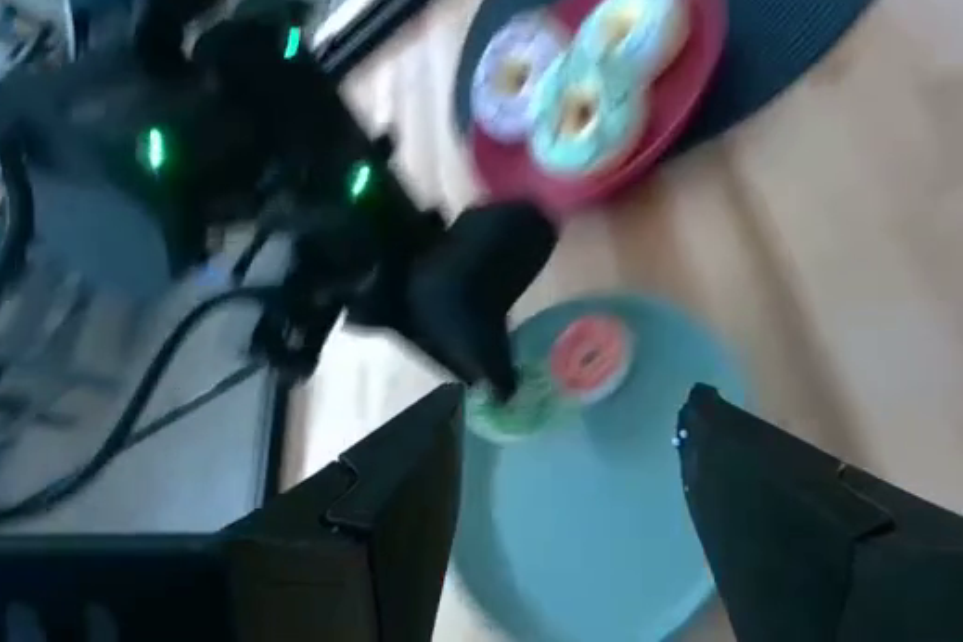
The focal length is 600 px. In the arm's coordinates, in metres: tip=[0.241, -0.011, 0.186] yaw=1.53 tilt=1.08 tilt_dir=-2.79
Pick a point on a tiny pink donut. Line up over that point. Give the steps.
Tiny pink donut: pixel (585, 353)
Going straight down, the gripper lands at: (834, 583)
Offset right in the image ≈ -0.090 m
Offset up in the image ≈ 0.124 m
Image right, in the arm's axes = (cos(yaw), sin(yaw)) = (cos(1.53), sin(1.53)) = (0.041, 0.999)
Image up, in the arm's axes = (-sin(yaw), cos(yaw)) = (-0.999, 0.041)
Move = offset right × image right + offset up × image up = -0.090 × (0.041, 0.999) + 0.124 × (-0.999, 0.041) = (-0.128, -0.085) m
Target = tip + move = (0.241, -0.011) + (-0.128, -0.085) = (0.113, -0.096) m
Length of the move = √((-0.128)² + (-0.085)²) = 0.154 m
Already lined up (within 0.02 m)? 0.154 ≥ 0.02, so no
